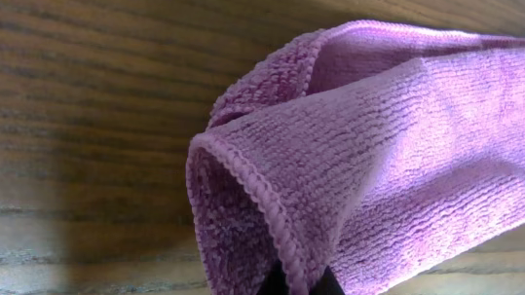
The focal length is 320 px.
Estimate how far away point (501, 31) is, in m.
0.19
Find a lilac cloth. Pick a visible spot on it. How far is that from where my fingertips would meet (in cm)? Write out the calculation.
Where the fingertips would meet: at (295, 269), depth ≈ 9.5 cm
Lilac cloth: at (403, 136), depth ≈ 12.2 cm
Forward = object depth - fingertip depth = 12.2 - 9.5 = 2.7 cm
Right of the fingertips ≈ 4.2 cm
Down from the fingertips ≈ -4.2 cm
Distance = √(forward² + right² + down²) = √(2.7² + 4.2² + (-4.2)²) = 6.5 cm
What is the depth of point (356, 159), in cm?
9.8
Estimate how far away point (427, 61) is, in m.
0.14
